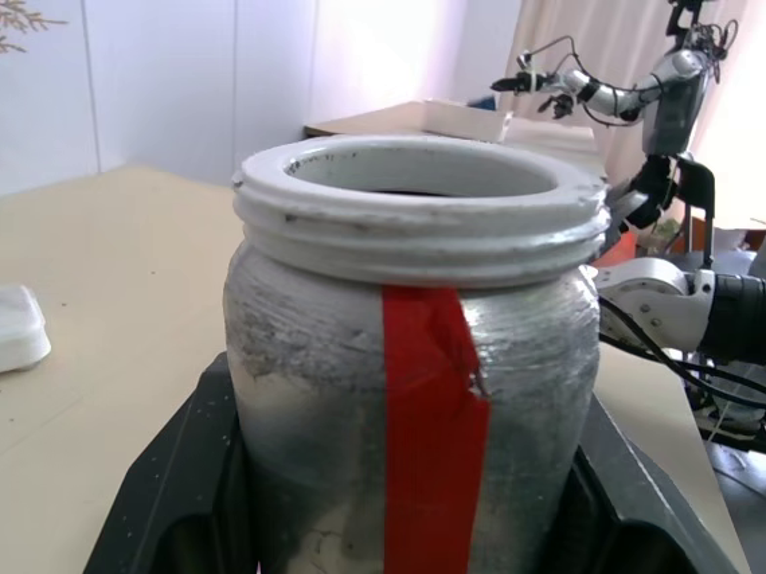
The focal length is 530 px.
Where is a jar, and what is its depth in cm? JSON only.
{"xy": [355, 218], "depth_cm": 5.3}
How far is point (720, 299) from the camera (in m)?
0.327
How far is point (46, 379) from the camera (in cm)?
36.0
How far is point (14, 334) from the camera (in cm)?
36.2
